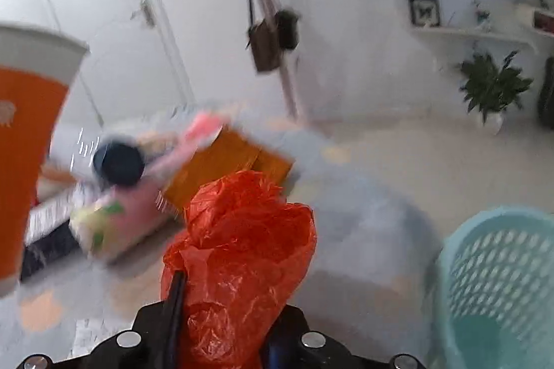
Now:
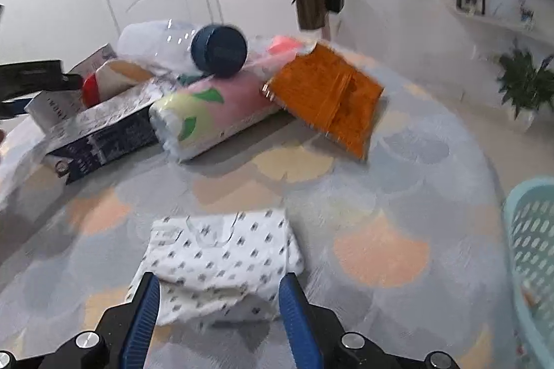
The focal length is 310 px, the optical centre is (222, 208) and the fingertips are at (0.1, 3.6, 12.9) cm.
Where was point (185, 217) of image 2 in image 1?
[101, 319]
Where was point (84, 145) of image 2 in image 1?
[27, 249]
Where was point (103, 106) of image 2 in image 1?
[41, 210]
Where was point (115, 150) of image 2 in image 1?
[53, 252]
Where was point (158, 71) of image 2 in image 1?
[78, 178]
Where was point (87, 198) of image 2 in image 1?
[34, 297]
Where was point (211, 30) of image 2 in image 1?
[105, 151]
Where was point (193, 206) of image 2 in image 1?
[110, 308]
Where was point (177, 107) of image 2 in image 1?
[87, 221]
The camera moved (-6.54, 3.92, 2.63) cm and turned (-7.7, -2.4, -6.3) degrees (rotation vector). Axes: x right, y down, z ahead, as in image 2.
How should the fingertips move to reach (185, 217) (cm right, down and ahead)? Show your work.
Same point in image 1: (101, 319)
Lens distortion: too large to triangulate
Depth by eye ≈ 18.7 cm
Right of the camera = (x − centre x) × depth ÷ focal length = (185 − 222) × 18.7 ÷ 310 = -2.2 cm
Down from the camera = (y − centre y) × depth ÷ focal length = (217 − 208) × 18.7 ÷ 310 = 0.5 cm
From the fingertips = (right, down, depth) − fingertips = (-2.2, 0.5, 18.7) − (0.1, 3.6, 12.9) = (-2.3, -3.1, 5.8) cm
Between the fingers? no
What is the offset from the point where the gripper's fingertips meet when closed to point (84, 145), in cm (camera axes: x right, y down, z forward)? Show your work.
Same point in image 1: (27, 249)
Lens distortion: too large to triangulate
Depth by eye ≈ 23.9 cm
Right of the camera ≈ -11.6 cm
Down from the camera ≈ -5.2 cm
From the fingertips = (right, down, depth) − fingertips = (-11.6, -5.2, 23.9) − (0.1, 3.6, 12.9) = (-11.7, -8.8, 11.0) cm
Between the fingers? no
